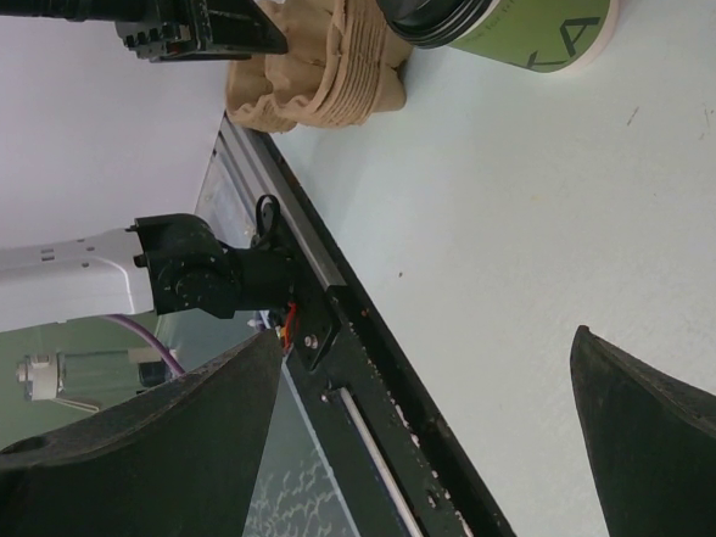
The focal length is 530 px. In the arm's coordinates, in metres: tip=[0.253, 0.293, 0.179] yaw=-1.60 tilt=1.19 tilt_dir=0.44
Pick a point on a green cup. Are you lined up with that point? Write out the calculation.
Green cup: pixel (541, 31)
Spot straight below the gripper: (679, 333)
Offset right in the image ≈ -0.034 m
Offset up in the image ≈ 0.149 m
Image right, in the arm's axes = (cos(yaw), sin(yaw)) = (cos(-1.60), sin(-1.60)) = (-0.029, -1.000)
Image up, in the arm's axes = (-sin(yaw), cos(yaw)) = (1.000, -0.029)
Move = offset right * image right + offset up * image up = -0.034 * (-0.029, -1.000) + 0.149 * (1.000, -0.029) = (0.150, 0.030) m
New position = tip + move = (0.253, 0.293) + (0.150, 0.030) = (0.403, 0.323) m
Distance to move = sqrt(0.150^2 + 0.030^2) = 0.153 m
Lined up (within 0.02 m)? 0.153 >= 0.02, so no
